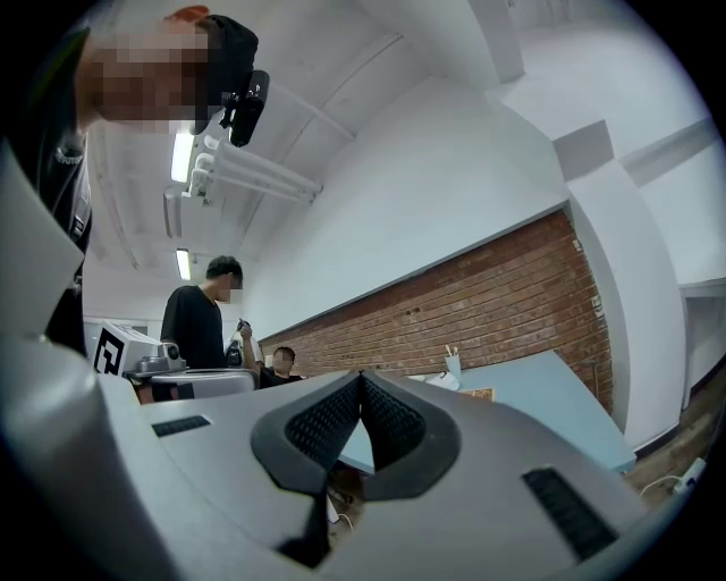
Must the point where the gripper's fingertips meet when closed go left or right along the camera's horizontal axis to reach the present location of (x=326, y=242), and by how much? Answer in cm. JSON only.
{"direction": "left", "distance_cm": 36.4}

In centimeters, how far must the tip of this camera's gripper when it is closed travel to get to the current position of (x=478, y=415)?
7.7

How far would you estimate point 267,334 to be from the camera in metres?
2.74

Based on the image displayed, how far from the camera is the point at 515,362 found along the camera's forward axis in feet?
2.26

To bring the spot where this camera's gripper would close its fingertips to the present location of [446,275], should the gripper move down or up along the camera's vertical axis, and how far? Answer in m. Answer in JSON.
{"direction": "up", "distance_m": 0.148}

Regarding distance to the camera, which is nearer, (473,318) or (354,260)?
(473,318)

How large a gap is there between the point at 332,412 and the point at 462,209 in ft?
3.56

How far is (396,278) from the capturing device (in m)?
1.11

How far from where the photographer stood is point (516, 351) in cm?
71.9

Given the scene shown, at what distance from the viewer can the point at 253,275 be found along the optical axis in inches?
139.52

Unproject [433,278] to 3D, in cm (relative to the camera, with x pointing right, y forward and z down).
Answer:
(46.3, 107.5, -7.6)

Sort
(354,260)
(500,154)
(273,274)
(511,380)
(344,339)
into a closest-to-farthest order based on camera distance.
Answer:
(511,380), (500,154), (354,260), (344,339), (273,274)

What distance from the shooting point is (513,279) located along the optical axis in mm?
761

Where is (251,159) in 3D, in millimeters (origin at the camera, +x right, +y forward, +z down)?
(-1108, 1278, -1298)

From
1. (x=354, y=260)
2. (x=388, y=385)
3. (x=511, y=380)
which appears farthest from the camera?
(x=354, y=260)

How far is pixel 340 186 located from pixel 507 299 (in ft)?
5.57

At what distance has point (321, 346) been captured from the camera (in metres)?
1.85

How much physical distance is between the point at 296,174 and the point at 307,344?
201.3cm

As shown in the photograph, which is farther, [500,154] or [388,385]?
[500,154]

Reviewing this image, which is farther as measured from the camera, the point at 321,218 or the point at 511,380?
the point at 321,218

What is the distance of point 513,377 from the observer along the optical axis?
0.58 meters

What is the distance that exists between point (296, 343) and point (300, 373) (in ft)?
1.42

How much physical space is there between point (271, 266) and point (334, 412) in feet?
10.10

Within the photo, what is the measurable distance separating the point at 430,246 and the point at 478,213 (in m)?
0.33

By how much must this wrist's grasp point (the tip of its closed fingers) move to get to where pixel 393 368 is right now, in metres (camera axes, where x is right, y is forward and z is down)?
(0.236, 1.128, 0.543)

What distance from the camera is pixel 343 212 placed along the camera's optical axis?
59.81 inches

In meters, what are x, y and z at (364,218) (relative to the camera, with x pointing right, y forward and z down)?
(0.013, 1.331, -0.582)
